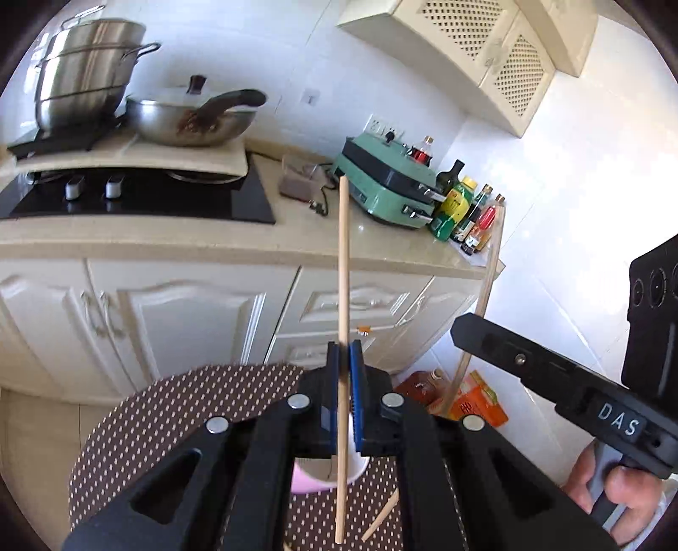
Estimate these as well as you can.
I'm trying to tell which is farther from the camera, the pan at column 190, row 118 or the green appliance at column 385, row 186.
That would be the green appliance.
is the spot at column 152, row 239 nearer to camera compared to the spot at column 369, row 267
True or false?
True.
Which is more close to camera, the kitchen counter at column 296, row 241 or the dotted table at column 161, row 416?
The dotted table, it seems.
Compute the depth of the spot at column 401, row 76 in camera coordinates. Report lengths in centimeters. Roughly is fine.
Approximately 74 cm.
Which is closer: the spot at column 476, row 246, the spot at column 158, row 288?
The spot at column 158, row 288 is the nearer one.
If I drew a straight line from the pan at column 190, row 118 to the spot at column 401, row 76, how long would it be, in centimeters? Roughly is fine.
I get 82 cm.
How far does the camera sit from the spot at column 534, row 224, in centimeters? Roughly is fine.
Roughly 76 cm.
